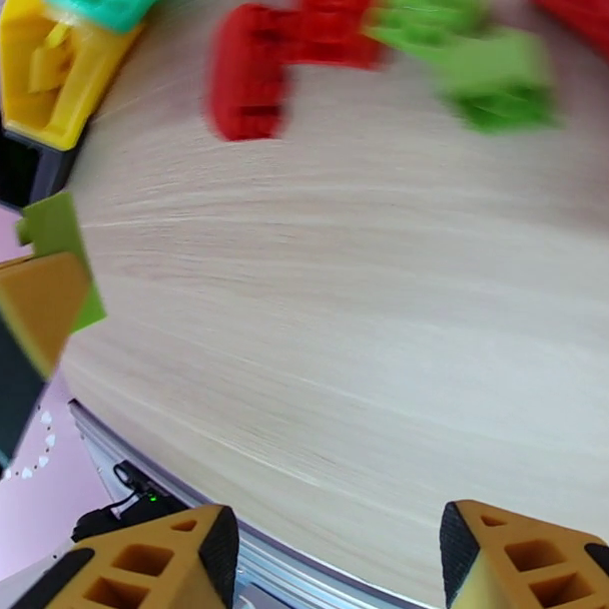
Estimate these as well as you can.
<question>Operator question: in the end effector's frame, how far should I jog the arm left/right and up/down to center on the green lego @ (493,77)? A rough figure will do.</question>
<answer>right: 4 cm / up: 10 cm</answer>
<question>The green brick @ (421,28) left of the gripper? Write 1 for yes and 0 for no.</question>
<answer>0</answer>
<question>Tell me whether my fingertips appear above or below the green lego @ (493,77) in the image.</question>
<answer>below</answer>
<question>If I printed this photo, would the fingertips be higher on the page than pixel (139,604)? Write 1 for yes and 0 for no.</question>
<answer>1</answer>
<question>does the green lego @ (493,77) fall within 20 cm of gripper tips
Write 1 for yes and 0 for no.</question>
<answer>1</answer>
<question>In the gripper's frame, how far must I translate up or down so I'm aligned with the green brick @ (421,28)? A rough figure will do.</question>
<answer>up: 12 cm</answer>
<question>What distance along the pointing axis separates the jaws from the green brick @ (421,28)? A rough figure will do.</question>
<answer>9 cm</answer>
